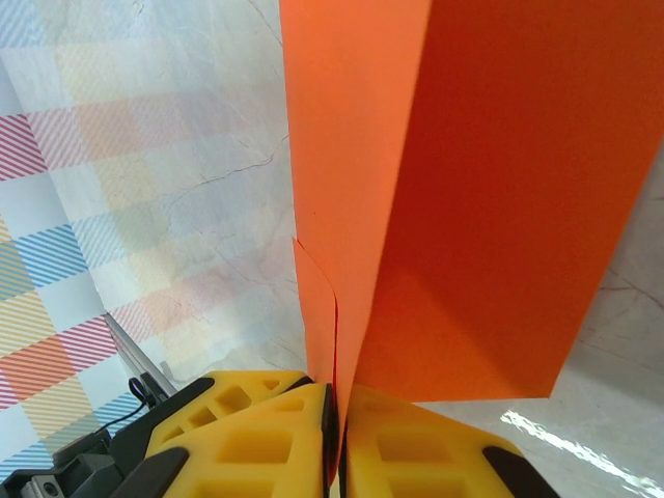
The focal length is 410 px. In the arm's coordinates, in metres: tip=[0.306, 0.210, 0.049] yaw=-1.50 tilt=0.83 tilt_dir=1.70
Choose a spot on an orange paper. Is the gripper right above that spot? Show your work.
Orange paper: at (475, 139)
Going straight down, the gripper lands at: (378, 370)
Error right in the picture ≈ 0.011 m
Error up in the picture ≈ 0.057 m
Picture right, in the arm's axes = (cos(yaw), sin(yaw)) = (cos(-1.50), sin(-1.50)) = (0.071, -0.997)
Picture up, in the arm's axes = (-sin(yaw), cos(yaw)) = (0.997, 0.071)
Move = error right × picture right + error up × picture up = 0.011 × (0.071, -0.997) + 0.057 × (0.997, 0.071) = (0.058, -0.007) m
New position = tip + move = (0.306, 0.210) + (0.058, -0.007) = (0.364, 0.203) m
Distance to move = √(0.058² + (-0.007)²) = 0.058 m
Lined up (within 0.02 m)? 0.058 ≥ 0.02, so no
